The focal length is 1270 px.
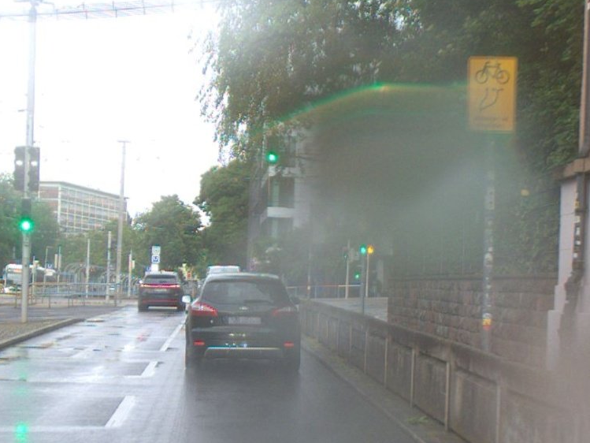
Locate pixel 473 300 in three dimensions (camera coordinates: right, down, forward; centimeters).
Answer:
(312, 132, 2229)

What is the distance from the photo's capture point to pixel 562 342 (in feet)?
50.7

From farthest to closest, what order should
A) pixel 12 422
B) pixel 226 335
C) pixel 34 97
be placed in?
pixel 34 97, pixel 226 335, pixel 12 422

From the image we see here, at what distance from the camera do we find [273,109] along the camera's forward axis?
104ft

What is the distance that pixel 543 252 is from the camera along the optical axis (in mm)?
17470

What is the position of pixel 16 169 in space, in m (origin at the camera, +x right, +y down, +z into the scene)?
(-7.16, -1.27, 32.57)

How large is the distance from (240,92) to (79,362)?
36.9 feet

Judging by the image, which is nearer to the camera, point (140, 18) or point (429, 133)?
point (429, 133)

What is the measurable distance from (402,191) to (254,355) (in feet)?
44.6

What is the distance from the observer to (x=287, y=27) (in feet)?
108

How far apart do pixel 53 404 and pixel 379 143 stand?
1666 cm

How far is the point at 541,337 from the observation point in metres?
17.0

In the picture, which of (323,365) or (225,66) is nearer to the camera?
(323,365)

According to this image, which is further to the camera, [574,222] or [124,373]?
[124,373]

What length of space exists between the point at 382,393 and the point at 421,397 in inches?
84.4

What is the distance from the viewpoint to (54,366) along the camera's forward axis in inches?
801

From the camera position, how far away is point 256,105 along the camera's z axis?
31.3m

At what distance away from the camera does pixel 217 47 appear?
35.5 meters

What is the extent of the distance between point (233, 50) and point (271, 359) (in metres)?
14.1

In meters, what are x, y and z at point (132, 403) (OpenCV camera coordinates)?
(-1.94, 2.07, 15.08)

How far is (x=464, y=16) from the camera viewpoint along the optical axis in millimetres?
22911

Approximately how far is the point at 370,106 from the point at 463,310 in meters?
8.33

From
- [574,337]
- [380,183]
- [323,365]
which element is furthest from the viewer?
[380,183]
